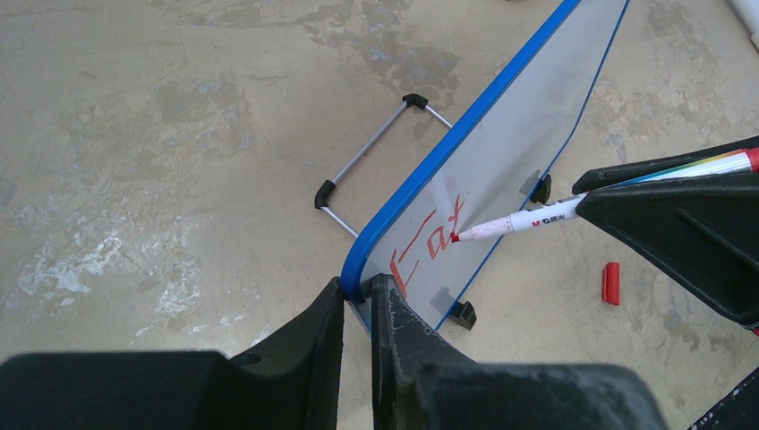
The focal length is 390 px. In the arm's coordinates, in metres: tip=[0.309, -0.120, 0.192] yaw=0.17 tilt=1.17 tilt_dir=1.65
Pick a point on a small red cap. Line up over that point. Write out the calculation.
Small red cap: pixel (609, 287)
Spot straight below the gripper: (329, 313)
Error right in the image ≈ 0.272 m
Error up in the image ≈ 0.029 m
Image right, in the arm's axes = (cos(yaw), sin(yaw)) = (cos(0.17), sin(0.17)) = (0.986, 0.169)
Image up, in the arm's axes = (-sin(yaw), cos(yaw)) = (-0.169, 0.986)
Move = error right × image right + error up × image up = 0.272 × (0.986, 0.169) + 0.029 × (-0.169, 0.986) = (0.263, 0.075) m
New position = tip + move = (0.309, -0.120) + (0.263, 0.075) = (0.572, -0.045) m
Distance to move = √(0.263² + 0.075²) = 0.273 m
Lined up already (within 0.02 m)? 0.273 ≥ 0.02, so no
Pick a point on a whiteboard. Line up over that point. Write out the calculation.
Whiteboard: pixel (473, 183)
Spot straight below the gripper: (329, 313)
Error right in the image ≈ 0.051 m
Error up in the image ≈ 0.049 m
Image right, in the arm's axes = (cos(yaw), sin(yaw)) = (cos(0.17), sin(0.17)) = (0.986, 0.169)
Image up, in the arm's axes = (-sin(yaw), cos(yaw)) = (-0.169, 0.986)
Move = error right × image right + error up × image up = 0.051 × (0.986, 0.169) + 0.049 × (-0.169, 0.986) = (0.042, 0.057) m
New position = tip + move = (0.309, -0.120) + (0.042, 0.057) = (0.351, -0.063) m
Distance to move = √(0.042² + 0.057²) = 0.071 m
Lined up already (within 0.02 m)? 0.071 ≥ 0.02, so no
